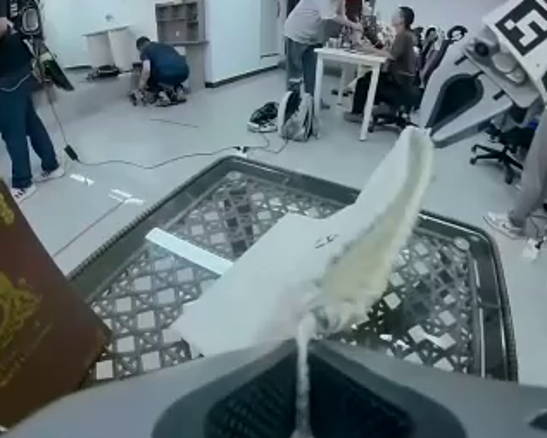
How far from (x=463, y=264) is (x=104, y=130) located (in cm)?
327.3

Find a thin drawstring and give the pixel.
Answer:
(301, 369)

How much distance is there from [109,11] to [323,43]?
13.043ft

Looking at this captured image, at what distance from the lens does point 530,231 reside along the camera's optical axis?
4.632 feet

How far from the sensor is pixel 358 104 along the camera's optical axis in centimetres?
250.5

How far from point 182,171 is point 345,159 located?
1.314 meters

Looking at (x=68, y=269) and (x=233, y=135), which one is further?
(x=233, y=135)

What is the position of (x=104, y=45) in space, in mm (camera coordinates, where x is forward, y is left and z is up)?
(3559, 2948, 2926)

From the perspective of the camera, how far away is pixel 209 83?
148.46 inches

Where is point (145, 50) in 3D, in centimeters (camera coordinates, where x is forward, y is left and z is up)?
(278.9, 164.6, 210.3)

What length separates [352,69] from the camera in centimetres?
374.0

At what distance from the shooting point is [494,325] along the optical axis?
286 millimetres

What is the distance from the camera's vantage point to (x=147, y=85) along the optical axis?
3023mm

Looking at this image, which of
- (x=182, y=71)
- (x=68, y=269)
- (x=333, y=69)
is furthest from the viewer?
(x=333, y=69)

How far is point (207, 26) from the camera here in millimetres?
3188

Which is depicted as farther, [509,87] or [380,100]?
[380,100]

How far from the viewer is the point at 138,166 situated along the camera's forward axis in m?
1.939

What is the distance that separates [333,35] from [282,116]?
1.119 metres
